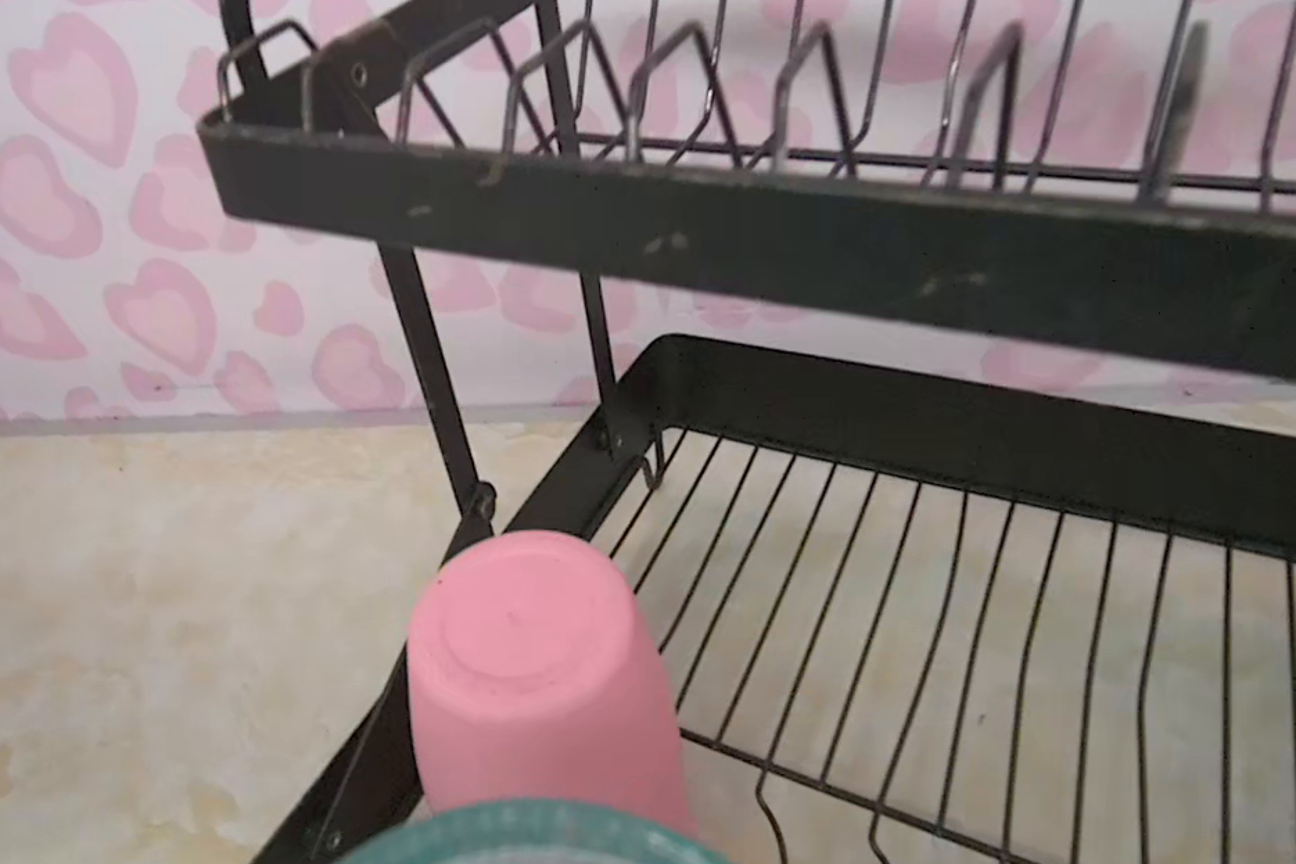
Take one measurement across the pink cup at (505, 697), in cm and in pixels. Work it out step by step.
Physical span ≈ 6.4 cm
Edges: (412, 712), (665, 673)
Apparent span = √((665 - 412)² + (712 - 673)²) = 256 px
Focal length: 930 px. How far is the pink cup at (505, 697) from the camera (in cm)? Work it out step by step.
Distance from the camera = focal length × physical span / apparent span = 930 × 6.4 / 256 = 23.2 cm
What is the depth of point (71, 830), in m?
0.367
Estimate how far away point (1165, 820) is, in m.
0.292
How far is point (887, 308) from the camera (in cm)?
12.5
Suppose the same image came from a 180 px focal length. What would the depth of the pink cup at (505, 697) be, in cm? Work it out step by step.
Distance from the camera = focal length × physical span / apparent span = 180 × 6.4 / 256 = 4.5 cm
